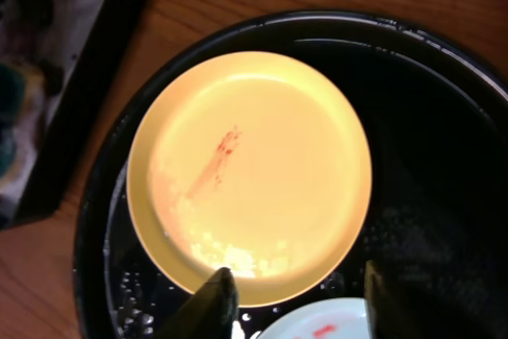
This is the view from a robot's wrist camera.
Which side would I find the tray at (x=481, y=190) on relative to my fingers, left or right?
a) left b) right
=> b
how far forward must the claw go to be level with the tray at (x=481, y=190)
a) 12.7 cm b) 5.9 cm
=> a
